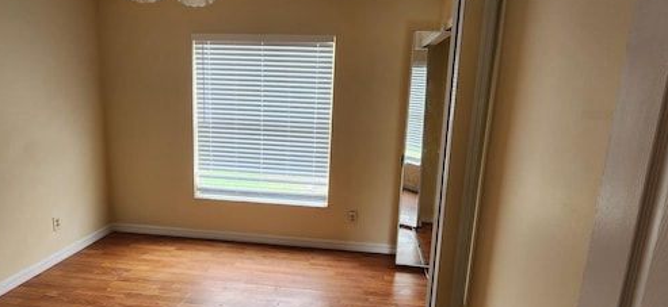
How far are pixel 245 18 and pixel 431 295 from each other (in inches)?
98.0

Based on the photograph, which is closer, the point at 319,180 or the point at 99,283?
the point at 99,283

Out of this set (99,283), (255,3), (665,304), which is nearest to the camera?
(665,304)

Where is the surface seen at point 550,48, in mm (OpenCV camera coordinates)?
(681, -334, 1170)

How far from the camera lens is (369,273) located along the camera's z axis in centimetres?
283

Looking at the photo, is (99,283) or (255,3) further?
(255,3)

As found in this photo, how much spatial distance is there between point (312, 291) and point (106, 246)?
76.8 inches

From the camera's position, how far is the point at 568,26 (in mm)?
1079

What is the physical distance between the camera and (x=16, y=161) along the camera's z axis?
7.61ft

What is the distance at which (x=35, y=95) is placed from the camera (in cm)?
242

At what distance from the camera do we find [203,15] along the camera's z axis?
2926 mm

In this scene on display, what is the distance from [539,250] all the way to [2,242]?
10.2ft

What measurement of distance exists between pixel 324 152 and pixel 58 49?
2.24 m

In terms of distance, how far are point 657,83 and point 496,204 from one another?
967mm

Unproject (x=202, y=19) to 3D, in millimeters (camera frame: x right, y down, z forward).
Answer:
(-1119, -1133, 2933)

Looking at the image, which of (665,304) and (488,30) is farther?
(488,30)

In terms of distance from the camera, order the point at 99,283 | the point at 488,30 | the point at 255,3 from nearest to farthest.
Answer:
the point at 488,30 → the point at 99,283 → the point at 255,3

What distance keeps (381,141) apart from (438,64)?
77cm

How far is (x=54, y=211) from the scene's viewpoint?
2671 mm

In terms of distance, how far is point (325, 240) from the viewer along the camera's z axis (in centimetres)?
324

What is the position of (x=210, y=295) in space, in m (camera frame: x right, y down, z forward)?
(-0.85, 0.98, 2.37)

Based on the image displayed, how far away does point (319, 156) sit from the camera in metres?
3.13

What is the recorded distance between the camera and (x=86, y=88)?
289cm
